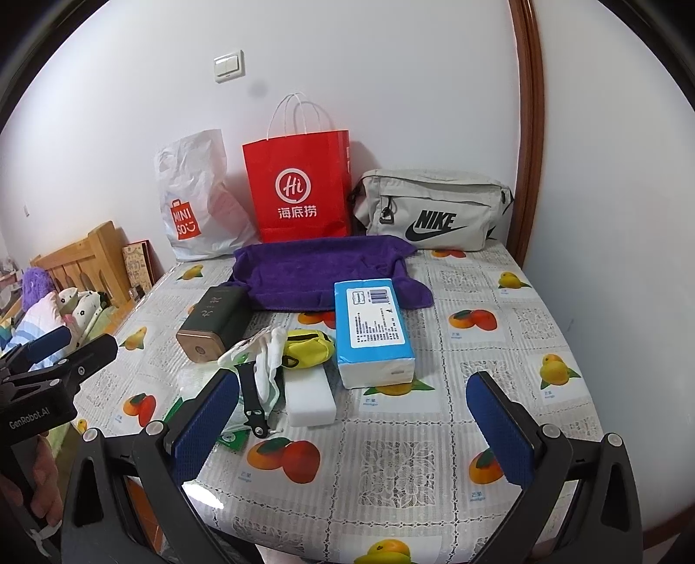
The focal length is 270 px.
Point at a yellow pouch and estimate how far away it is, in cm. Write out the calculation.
Position in the image: (307, 347)
Edge pixels: (284, 349), (334, 349)
Span in the image = 334 − 284 = 50 px
Physical span ≈ 5.8 cm
Depth = focal length × physical span ÷ span in the image = 270 × 5.8 ÷ 50 = 31.3 cm
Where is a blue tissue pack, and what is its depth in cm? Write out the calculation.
Position in the image: (372, 345)
Edge pixels: (336, 336), (405, 328)
Span in the image = √((405 − 336)² + (336 − 328)²) = 69 px
Physical span ≈ 8.5 cm
Depth = focal length × physical span ÷ span in the image = 270 × 8.5 ÷ 69 = 33.3 cm
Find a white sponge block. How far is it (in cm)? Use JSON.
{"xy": [309, 404], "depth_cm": 27.1}
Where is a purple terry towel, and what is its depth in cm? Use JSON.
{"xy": [293, 275], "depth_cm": 53.3}
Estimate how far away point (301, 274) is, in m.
0.535
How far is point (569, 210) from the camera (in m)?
0.452
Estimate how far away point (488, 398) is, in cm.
8.7
